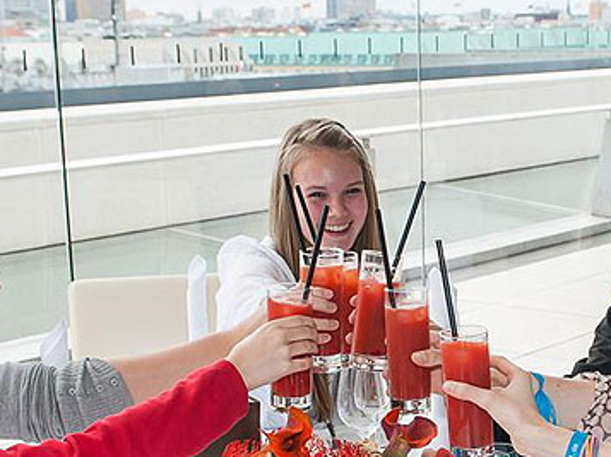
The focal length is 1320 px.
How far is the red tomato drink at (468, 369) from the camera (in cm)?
188.4
